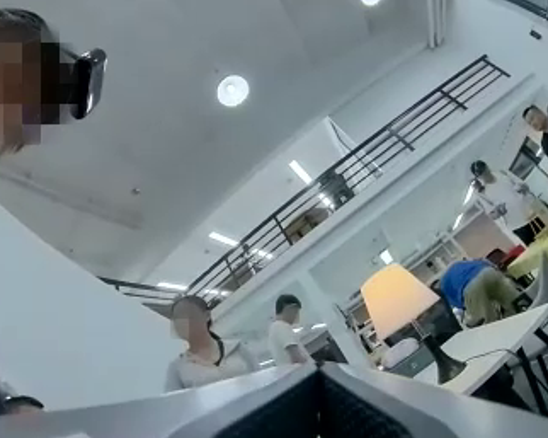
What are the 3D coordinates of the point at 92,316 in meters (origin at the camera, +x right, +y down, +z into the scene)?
(-1.428, 0.710, 1.776)

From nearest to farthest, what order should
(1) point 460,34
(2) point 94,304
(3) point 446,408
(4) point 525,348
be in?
(3) point 446,408 → (4) point 525,348 → (2) point 94,304 → (1) point 460,34

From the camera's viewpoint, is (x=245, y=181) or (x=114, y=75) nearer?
(x=114, y=75)

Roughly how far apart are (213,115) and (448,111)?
428.6 centimetres

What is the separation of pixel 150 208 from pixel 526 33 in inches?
307.77

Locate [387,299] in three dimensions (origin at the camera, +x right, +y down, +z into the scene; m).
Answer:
(0.296, 0.213, 0.616)

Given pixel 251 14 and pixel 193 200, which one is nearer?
pixel 251 14

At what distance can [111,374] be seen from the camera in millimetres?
1535

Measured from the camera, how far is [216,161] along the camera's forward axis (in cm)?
545.9

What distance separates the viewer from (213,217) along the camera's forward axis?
6347mm

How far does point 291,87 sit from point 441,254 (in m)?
4.276

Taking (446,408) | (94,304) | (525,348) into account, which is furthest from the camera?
(94,304)

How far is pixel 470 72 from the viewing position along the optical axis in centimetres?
354.7

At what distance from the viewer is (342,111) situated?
4817 mm

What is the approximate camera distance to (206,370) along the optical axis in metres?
1.002

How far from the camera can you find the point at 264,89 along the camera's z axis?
4919mm

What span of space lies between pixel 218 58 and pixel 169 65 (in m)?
0.851

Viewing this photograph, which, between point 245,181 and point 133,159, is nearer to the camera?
point 133,159

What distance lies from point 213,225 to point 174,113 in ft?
9.360

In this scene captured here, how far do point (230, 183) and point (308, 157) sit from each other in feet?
6.332

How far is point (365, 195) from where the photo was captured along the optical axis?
11.997ft

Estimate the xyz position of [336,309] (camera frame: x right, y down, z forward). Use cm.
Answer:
(85.2, 128.1, 341.8)

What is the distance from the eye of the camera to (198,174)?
550.7cm
